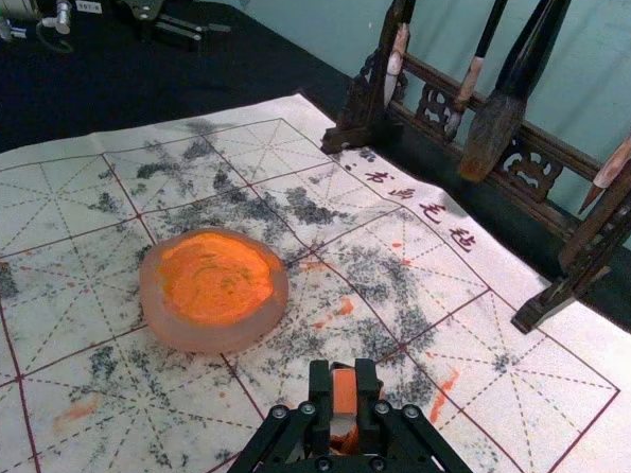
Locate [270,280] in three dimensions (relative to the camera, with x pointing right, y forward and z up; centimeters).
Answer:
(-2.9, 27.6, -2.9)

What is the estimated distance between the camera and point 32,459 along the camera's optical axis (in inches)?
7.71

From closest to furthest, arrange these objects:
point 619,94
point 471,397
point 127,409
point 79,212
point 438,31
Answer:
point 127,409 < point 471,397 < point 79,212 < point 619,94 < point 438,31

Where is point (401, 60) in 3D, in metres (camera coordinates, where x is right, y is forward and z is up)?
(0.076, 0.370, 0.156)

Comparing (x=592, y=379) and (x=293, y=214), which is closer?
(x=592, y=379)

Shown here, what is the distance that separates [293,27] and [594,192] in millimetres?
561

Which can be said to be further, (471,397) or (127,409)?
(471,397)

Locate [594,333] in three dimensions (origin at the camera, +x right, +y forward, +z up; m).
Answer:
(0.198, 0.290, -0.069)

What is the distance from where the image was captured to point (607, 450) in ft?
0.751

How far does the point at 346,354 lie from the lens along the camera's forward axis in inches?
10.05

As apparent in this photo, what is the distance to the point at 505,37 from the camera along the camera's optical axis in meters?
0.413

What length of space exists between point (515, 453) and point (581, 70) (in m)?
0.327

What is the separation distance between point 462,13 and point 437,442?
0.451 m

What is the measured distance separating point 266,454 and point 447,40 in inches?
18.60

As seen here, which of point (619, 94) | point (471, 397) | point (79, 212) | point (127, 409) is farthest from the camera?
point (619, 94)

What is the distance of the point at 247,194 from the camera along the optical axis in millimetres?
367

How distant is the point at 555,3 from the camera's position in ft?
0.786

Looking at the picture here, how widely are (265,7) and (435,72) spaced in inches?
19.06

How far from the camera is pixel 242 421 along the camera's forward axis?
8.67 inches

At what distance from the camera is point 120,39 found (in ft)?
1.942

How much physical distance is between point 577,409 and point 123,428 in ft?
0.843

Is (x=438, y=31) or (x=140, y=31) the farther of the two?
(x=438, y=31)

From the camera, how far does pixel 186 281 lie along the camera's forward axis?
0.891ft
